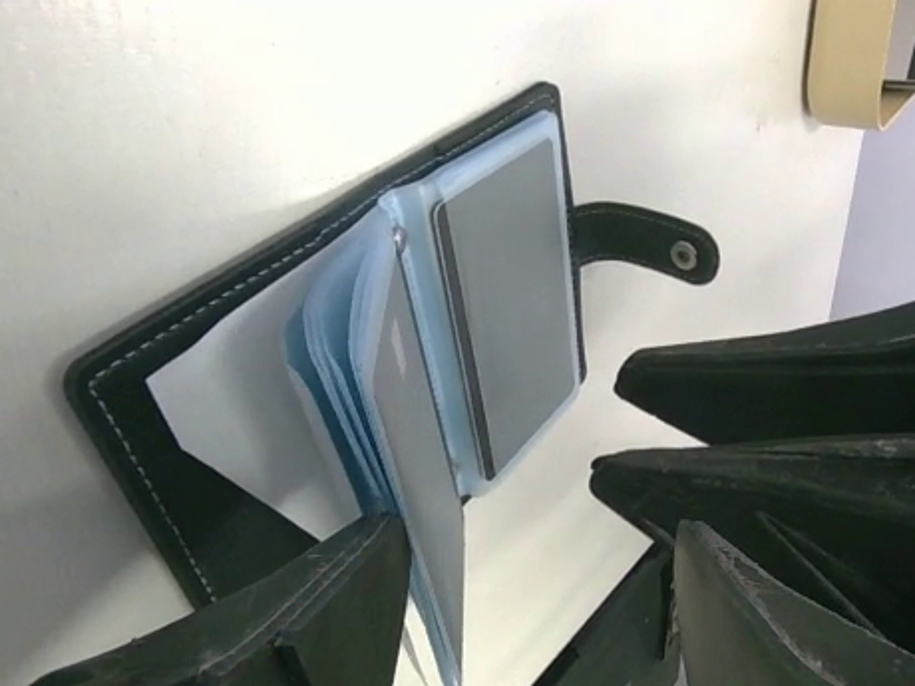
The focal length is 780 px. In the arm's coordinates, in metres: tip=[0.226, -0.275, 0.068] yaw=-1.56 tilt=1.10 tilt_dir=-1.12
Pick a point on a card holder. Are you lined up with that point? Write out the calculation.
Card holder: pixel (219, 535)
Where the gripper would land if lowered straight down: (408, 483)
Gap right in the picture ≈ -0.028 m
Gap up in the picture ≈ -0.006 m
Picture right, in the arm's axes = (cos(yaw), sin(yaw)) = (cos(-1.56), sin(-1.56)) = (0.011, -1.000)
Picture up, in the arm's axes = (-sin(yaw), cos(yaw)) = (1.000, 0.011)
Move = gap right * picture right + gap up * picture up = -0.028 * (0.011, -1.000) + (-0.006) * (1.000, 0.011) = (-0.006, 0.028) m
New position = tip + move = (0.226, -0.275) + (-0.006, 0.028) = (0.220, -0.247) m
Distance to move = sqrt((-0.006)^2 + 0.028^2) = 0.029 m
Lined up (within 0.02 m)? 0.029 >= 0.02, so no
